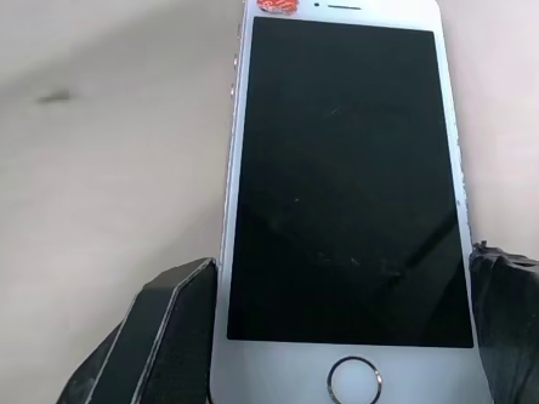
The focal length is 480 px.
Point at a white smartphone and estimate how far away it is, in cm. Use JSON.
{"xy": [344, 333], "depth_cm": 9.4}
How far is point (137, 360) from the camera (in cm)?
6.4
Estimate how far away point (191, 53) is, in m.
0.131
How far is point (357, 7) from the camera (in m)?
0.133
